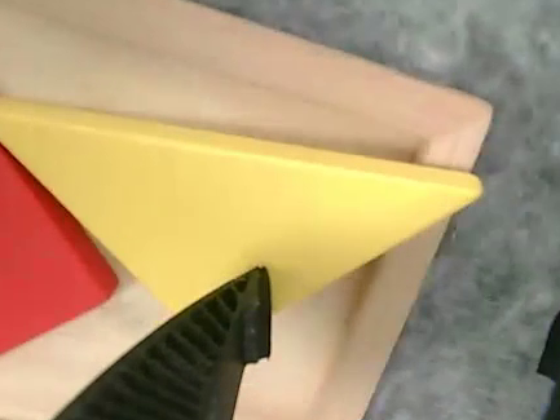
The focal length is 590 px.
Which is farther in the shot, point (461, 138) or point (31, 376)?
point (31, 376)

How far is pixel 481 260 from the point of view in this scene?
137 mm

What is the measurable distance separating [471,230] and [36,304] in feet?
0.324

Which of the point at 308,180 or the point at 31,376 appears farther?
the point at 31,376

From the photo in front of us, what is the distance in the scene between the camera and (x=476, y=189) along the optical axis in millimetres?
115

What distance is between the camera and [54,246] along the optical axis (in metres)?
0.126

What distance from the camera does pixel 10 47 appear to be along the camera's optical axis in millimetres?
119

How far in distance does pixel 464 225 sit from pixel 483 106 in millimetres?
30

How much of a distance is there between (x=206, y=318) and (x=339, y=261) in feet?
0.111

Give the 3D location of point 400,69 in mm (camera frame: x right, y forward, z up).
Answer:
(25, 119, 29)

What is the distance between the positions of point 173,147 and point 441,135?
0.176 ft

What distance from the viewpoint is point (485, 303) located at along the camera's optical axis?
0.142 meters

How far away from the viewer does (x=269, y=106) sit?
0.120 meters

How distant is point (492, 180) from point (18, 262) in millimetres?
104

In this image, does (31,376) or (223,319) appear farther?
(31,376)

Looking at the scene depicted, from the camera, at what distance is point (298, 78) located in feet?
0.371

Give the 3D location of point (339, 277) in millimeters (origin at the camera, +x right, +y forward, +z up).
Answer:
(13, 130, -15)

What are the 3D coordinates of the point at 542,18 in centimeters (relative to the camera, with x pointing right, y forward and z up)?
(5.2, 11.4, 3.8)

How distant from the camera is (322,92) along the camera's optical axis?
114 mm

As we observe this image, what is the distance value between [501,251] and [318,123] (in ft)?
0.175

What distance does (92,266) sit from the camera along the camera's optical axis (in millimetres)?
132
